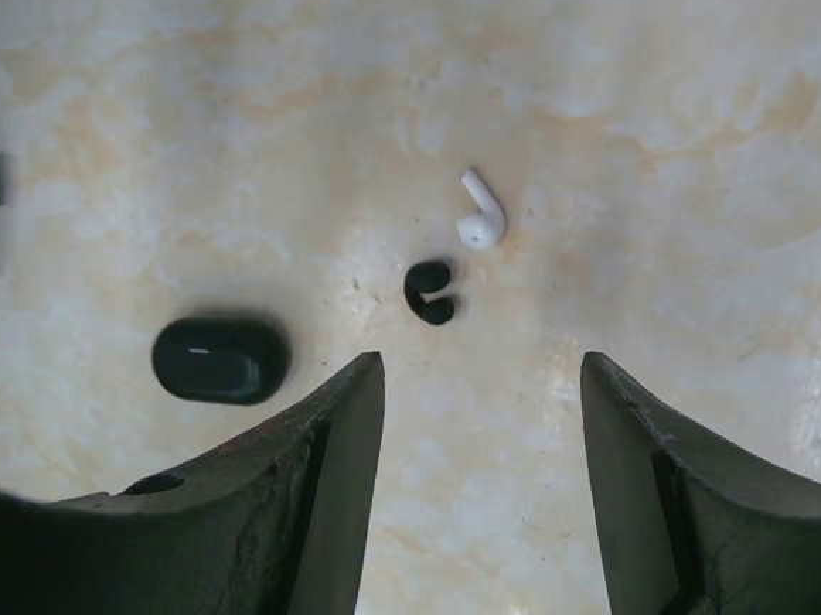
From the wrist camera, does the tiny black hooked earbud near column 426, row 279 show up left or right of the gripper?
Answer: left
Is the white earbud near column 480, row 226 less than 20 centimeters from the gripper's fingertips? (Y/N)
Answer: Y
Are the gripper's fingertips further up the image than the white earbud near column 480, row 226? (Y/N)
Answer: N
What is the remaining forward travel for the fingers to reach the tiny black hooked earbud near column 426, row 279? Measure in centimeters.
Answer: 7.9 centimeters
